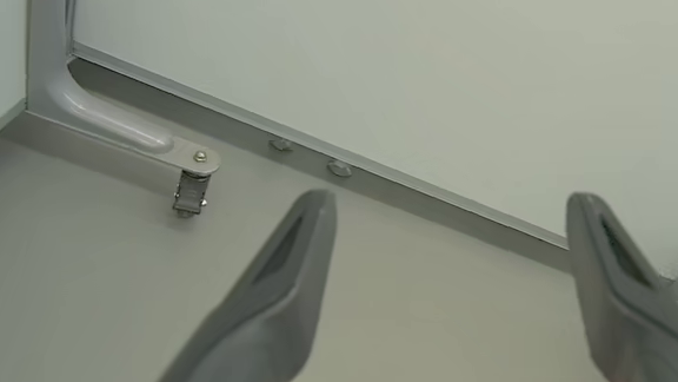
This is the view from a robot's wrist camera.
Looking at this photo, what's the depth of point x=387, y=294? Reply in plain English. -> Its depth is about 75.5 centimetres.
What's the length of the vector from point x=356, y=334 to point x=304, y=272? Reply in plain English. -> Best guess: 62.8 centimetres.
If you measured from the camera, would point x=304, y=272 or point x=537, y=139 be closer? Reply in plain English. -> point x=304, y=272
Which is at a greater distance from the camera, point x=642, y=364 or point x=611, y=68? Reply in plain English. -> I think point x=611, y=68.
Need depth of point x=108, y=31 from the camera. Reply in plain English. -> Its depth is about 75.9 centimetres.
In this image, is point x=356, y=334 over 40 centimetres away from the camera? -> Yes.
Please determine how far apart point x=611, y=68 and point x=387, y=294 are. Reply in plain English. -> approx 40.5 centimetres
